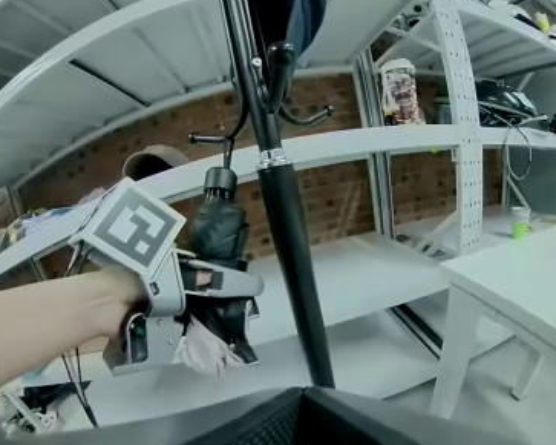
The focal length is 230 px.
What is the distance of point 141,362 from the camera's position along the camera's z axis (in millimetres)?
171

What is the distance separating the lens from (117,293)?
0.18 meters

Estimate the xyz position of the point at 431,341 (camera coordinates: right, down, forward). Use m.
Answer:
(0.705, 0.523, 0.825)

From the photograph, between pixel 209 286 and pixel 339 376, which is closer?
pixel 209 286

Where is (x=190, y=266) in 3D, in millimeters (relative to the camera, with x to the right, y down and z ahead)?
(-86, 40, 220)

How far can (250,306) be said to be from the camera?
26.0cm

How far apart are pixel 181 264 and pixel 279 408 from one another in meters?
0.17

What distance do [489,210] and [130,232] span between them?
164.6cm

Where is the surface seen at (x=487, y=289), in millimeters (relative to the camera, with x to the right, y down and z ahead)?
(312, 84, 253)

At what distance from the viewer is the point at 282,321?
58.8 cm

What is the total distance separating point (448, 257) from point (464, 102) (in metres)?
0.52

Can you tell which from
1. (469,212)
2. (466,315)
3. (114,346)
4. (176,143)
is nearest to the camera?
(114,346)

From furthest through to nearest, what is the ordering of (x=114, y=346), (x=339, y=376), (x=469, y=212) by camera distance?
(x=339, y=376)
(x=469, y=212)
(x=114, y=346)

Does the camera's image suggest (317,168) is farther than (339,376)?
Yes

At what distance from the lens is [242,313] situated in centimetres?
24.2

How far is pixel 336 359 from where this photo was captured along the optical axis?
86.7cm

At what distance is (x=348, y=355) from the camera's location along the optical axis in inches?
34.38

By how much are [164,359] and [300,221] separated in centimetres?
23.6

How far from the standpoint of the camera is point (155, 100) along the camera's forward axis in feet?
3.23

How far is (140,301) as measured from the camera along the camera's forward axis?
0.624 feet

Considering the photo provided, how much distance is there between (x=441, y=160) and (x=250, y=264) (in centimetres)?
125.7

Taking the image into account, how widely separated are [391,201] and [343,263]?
49.9cm

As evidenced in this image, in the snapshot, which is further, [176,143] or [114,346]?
[176,143]
